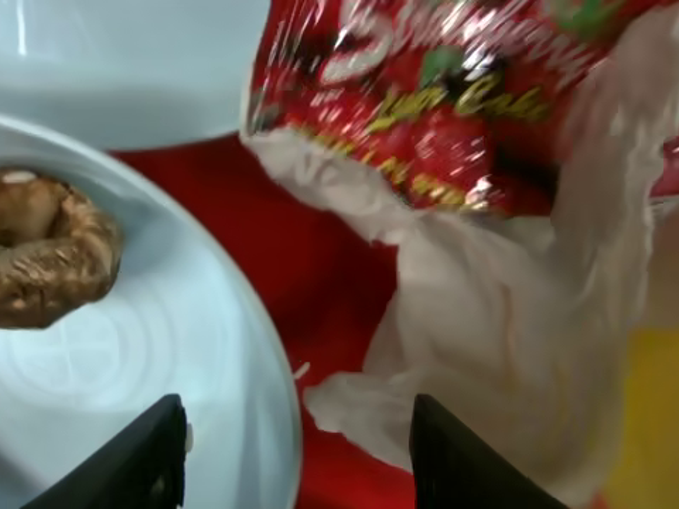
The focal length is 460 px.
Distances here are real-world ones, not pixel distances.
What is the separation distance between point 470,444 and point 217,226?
0.076m

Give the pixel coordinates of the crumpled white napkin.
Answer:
[500,340]

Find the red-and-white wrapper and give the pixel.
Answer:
(443, 85)

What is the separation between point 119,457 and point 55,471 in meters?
0.088

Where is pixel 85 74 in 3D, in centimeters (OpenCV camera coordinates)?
(-5.8, -4.1, 9.9)

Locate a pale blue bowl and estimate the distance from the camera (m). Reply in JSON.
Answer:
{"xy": [132, 369], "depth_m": 0.122}

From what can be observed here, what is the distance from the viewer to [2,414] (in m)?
0.121

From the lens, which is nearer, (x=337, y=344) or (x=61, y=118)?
(x=61, y=118)

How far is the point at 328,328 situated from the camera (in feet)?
0.418

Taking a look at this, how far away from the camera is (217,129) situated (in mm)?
107

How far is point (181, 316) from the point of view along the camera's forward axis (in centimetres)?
11.8

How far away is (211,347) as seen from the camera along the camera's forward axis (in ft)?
0.394

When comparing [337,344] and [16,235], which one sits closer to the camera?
[16,235]

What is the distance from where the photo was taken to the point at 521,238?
93 millimetres

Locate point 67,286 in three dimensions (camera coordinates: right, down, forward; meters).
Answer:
(-0.054, 0.006, 0.086)

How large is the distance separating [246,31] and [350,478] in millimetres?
131

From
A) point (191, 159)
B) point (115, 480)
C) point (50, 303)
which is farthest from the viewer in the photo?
point (191, 159)

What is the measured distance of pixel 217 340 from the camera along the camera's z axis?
11.9 cm

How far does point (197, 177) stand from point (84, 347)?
0.184 ft

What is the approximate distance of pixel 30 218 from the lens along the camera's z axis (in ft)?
0.308
